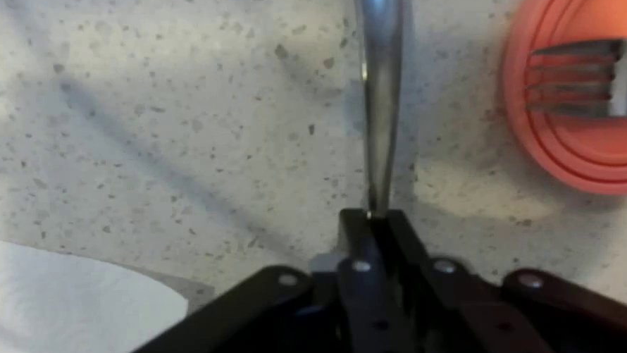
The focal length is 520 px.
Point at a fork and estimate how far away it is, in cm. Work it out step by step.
Position in the image: (622, 77)
Opposite edges: (624, 38), (625, 117)
Apparent size = sqrt((625 - 624)**2 + (117 - 38)**2) = 79 px
Actual size ~ 2.5 cm
Distance from the camera = focal length * actual size / apparent size = 520 * 2.5 / 79 = 16.5 cm
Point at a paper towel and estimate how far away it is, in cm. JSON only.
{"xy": [17, 315], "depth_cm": 19.1}
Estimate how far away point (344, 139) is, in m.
0.178
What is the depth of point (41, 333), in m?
0.196
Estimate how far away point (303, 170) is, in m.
0.181
